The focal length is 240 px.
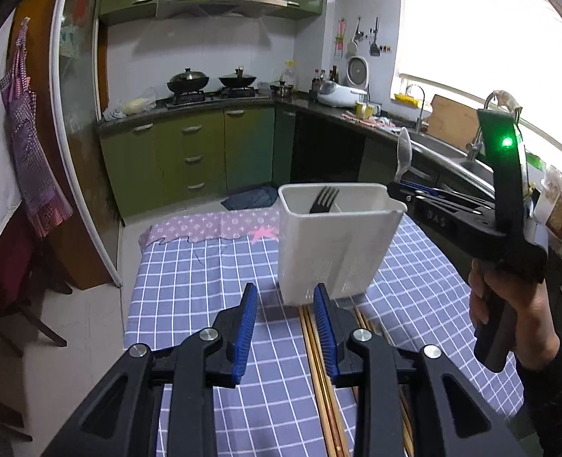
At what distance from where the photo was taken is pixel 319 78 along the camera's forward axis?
162.4 centimetres

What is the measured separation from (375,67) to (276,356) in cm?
180.8

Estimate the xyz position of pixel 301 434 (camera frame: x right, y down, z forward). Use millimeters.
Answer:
(21, 219, 177)

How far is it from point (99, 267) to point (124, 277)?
18.9cm

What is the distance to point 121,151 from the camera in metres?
1.216

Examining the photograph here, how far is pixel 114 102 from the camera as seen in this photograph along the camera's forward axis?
3.978 feet

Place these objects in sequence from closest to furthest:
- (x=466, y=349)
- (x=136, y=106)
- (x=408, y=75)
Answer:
(x=466, y=349), (x=408, y=75), (x=136, y=106)

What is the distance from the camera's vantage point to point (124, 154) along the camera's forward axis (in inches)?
48.90

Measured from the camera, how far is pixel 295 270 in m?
0.268

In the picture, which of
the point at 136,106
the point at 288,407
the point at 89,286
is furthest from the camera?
the point at 136,106

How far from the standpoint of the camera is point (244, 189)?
194.6 cm

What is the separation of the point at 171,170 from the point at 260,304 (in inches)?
58.49

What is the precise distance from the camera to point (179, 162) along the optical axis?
1492 millimetres

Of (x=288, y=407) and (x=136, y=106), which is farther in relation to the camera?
(x=136, y=106)

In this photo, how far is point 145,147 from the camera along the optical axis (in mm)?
1299

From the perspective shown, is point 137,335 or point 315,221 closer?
point 315,221

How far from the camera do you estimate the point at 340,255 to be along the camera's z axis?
26.5 centimetres

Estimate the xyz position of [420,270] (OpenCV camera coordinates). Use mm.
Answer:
(264, 77, 383)

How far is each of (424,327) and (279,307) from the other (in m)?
0.227

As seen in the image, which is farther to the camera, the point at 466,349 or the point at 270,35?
the point at 270,35

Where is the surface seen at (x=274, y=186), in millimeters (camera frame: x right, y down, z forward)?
(-59, -364, 1999)

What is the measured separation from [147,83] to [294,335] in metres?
2.068

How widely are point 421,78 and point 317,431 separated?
1723 mm
